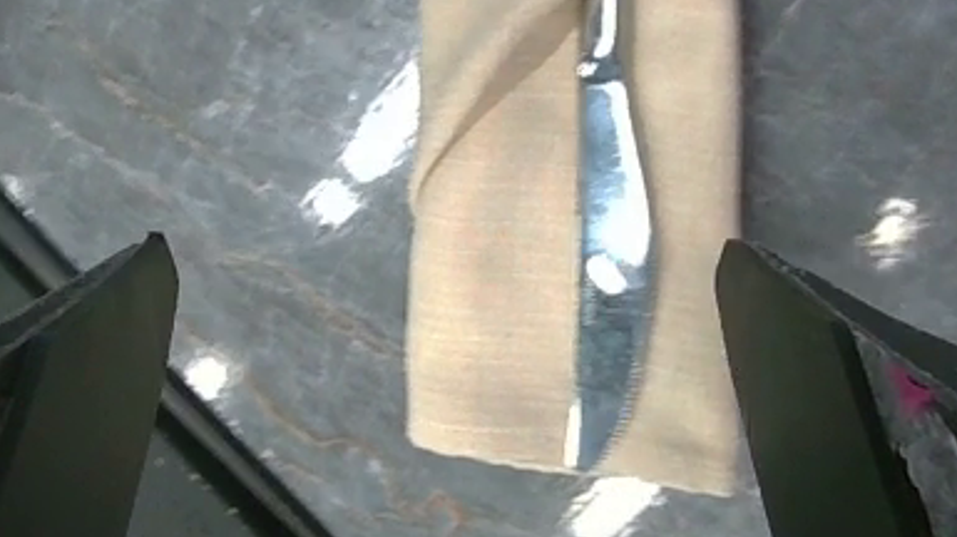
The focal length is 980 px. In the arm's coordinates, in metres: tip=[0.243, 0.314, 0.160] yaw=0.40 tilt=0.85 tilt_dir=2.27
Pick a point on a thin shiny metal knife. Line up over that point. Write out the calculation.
Thin shiny metal knife: pixel (615, 197)
Where the gripper would land: (588, 179)
Gap right in the image ~ 0.007 m
Gap up in the image ~ -0.005 m
Image right, in the arm's axes = (cos(yaw), sin(yaw)) = (cos(0.40), sin(0.40)) = (0.921, 0.389)
Image up, in the arm's axes = (-sin(yaw), cos(yaw)) = (-0.389, 0.921)
Move = gap right * image right + gap up * image up = 0.007 * (0.921, 0.389) + (-0.005) * (-0.389, 0.921) = (0.008, -0.002) m
New position = tip + move = (0.243, 0.314) + (0.008, -0.002) = (0.251, 0.312) m
Distance to move = sqrt(0.008**2 + (-0.002)**2) = 0.008 m
Already lined up (within 0.02 m)? 0.008 < 0.02, so yes
